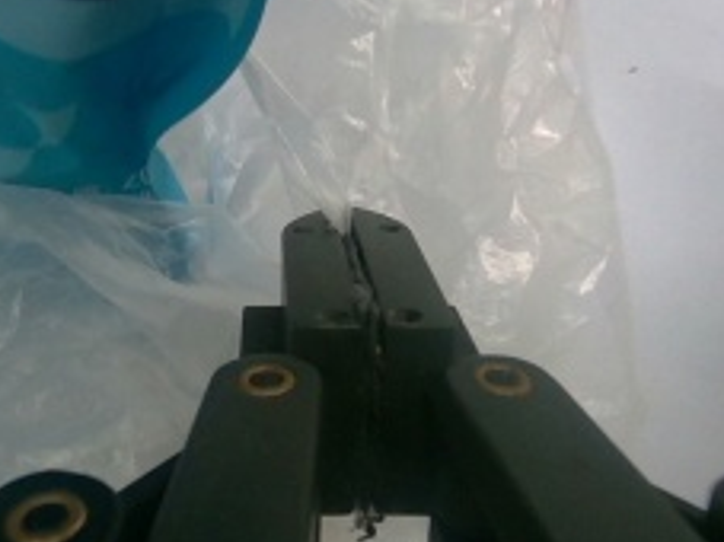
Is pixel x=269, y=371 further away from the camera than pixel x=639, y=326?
no
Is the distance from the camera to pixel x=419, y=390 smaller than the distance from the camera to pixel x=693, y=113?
yes
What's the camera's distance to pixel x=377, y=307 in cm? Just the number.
8.4
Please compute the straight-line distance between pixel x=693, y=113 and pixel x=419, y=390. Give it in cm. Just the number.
15.2
